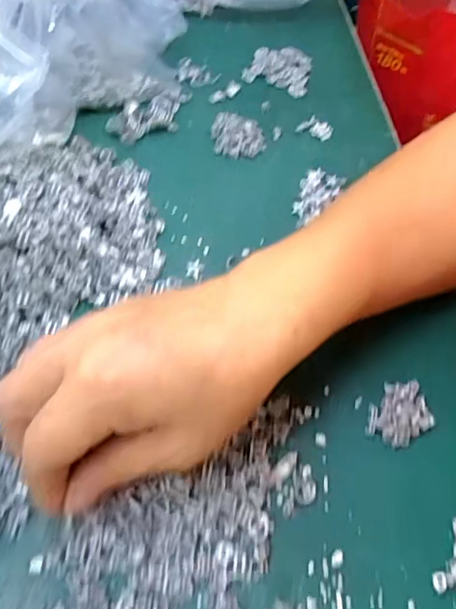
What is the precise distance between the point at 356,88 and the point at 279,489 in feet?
1.007

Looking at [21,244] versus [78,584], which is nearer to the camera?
[78,584]

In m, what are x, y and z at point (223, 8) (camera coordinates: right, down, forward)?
(-0.006, -0.275, 0.447)

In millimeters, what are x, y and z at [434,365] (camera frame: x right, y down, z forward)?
(109, 31, 272)

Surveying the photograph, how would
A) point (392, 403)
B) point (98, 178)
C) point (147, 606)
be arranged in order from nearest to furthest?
point (147, 606) < point (392, 403) < point (98, 178)

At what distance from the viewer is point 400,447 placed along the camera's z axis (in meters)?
0.254

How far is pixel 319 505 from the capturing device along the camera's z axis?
0.248 m

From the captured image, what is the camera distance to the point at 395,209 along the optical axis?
0.252 metres

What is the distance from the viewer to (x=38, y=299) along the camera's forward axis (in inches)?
11.83

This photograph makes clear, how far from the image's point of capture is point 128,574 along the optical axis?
0.237 meters

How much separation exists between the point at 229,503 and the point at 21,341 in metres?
0.135

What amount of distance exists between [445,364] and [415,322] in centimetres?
2.6

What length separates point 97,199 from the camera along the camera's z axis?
33.5 cm

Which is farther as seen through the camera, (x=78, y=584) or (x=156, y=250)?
(x=156, y=250)

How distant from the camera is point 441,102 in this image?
72.2cm

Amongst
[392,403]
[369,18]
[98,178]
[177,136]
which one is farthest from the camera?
[369,18]

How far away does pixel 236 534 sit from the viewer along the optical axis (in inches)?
9.56

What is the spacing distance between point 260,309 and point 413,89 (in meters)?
0.669

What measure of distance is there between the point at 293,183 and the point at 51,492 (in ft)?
0.724

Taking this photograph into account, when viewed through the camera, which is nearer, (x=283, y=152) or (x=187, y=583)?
(x=187, y=583)

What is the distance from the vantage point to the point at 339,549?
9.41 inches

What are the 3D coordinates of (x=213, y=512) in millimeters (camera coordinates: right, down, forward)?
(-4, 86, 248)
